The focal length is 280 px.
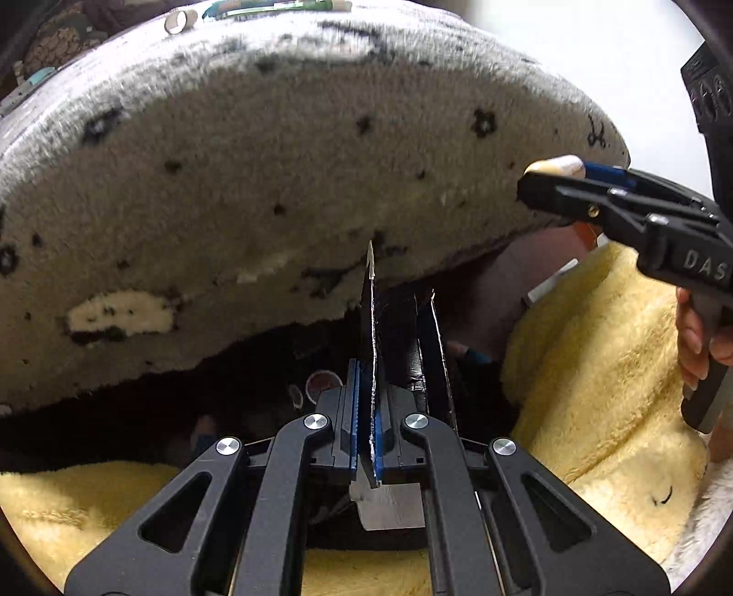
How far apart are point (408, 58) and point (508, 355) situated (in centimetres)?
36.5

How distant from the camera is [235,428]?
408 mm

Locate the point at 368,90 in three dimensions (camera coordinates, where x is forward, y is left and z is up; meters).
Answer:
(0.125, -0.001, 0.112)

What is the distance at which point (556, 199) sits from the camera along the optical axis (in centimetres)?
9.5

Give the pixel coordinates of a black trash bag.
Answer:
[398,330]

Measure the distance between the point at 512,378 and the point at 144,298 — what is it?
0.407m

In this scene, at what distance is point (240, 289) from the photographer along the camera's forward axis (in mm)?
182

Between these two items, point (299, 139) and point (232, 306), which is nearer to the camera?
point (299, 139)

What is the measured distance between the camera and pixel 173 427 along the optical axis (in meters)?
0.387

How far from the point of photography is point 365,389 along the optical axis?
0.333 feet

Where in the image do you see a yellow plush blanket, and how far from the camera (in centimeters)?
[595, 366], 18.4 centimeters

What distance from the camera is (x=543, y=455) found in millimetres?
189

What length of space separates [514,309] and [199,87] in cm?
77.3

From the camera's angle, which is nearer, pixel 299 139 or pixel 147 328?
pixel 299 139

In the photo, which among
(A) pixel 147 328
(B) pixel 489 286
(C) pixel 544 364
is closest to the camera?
(A) pixel 147 328

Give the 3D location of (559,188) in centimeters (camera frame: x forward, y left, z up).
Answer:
(9.3, -8.1, 4.5)

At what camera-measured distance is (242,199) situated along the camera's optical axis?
0.130 meters

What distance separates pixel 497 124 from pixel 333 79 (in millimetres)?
132

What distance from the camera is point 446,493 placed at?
50mm
